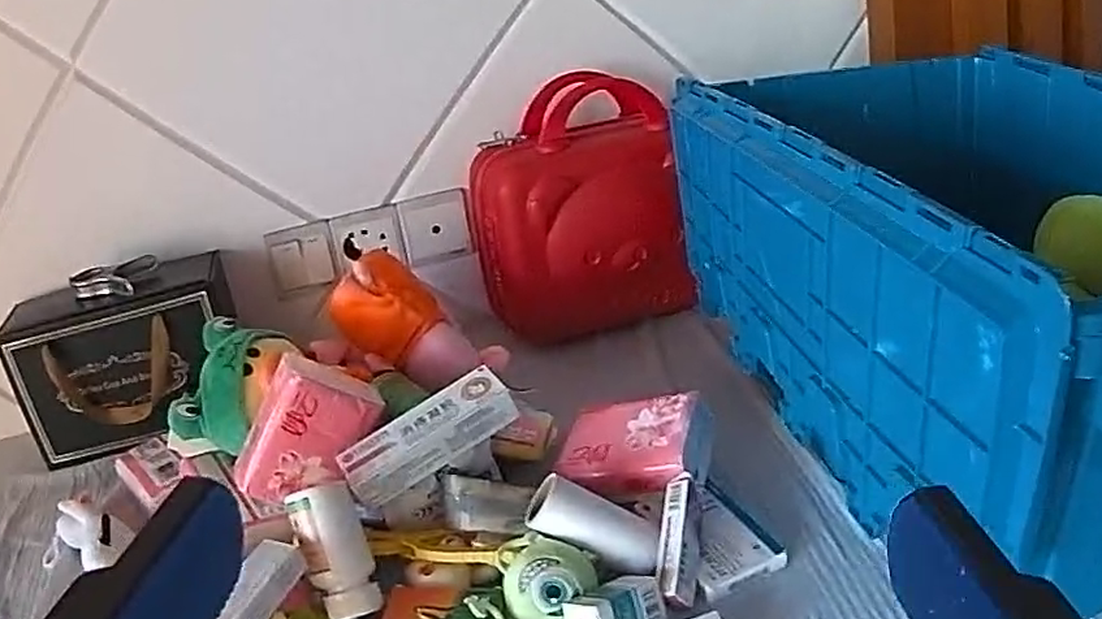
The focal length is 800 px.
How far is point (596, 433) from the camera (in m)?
0.658
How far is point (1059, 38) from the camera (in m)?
1.022
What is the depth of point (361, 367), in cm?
75.7
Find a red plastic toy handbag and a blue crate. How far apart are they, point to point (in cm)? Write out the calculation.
Red plastic toy handbag: at (578, 221), depth ≈ 85.2 cm
Blue crate: at (860, 216), depth ≈ 43.2 cm
Offset across the image ≈ 15.0 cm
Depth offset = 85.2 - 43.2 = 42.0 cm
Straight-line distance = √(offset across the image² + depth offset²) = √(15.0² + 42.0²) = 44.6 cm
